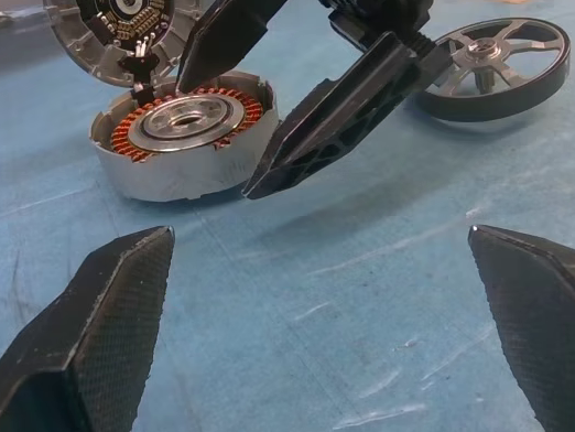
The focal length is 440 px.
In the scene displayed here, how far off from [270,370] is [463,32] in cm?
24.1

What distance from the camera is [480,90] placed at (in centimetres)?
24.2

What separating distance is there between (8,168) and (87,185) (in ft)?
0.21

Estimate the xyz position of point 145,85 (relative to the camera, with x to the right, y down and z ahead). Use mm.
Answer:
(-79, -73, 238)

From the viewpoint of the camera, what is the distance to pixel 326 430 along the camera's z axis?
117 mm

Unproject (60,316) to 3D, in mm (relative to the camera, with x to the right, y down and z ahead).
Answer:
(-35, 15, 65)

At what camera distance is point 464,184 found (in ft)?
0.62

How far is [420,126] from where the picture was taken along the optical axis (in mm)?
228

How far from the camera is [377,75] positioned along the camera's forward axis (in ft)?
0.50

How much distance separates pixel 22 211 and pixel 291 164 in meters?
0.14

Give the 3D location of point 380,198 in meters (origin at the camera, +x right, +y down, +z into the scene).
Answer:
(0.040, -0.007, 0.187)

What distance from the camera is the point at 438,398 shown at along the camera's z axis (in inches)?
4.75

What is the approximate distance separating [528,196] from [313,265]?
94 millimetres

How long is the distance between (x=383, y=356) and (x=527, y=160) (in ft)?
0.41

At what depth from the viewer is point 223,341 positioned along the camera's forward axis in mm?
140

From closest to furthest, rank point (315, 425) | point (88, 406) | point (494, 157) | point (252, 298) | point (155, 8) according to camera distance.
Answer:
point (88, 406)
point (315, 425)
point (252, 298)
point (494, 157)
point (155, 8)

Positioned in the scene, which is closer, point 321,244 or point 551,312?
point 551,312

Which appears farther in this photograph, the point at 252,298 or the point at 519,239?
the point at 252,298

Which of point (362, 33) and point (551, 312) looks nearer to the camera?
point (551, 312)

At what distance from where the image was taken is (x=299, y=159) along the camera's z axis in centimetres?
16.4

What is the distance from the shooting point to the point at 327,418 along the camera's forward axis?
119 mm

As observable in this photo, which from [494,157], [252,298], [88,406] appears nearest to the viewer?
[88,406]

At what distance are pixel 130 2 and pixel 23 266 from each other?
0.15 metres
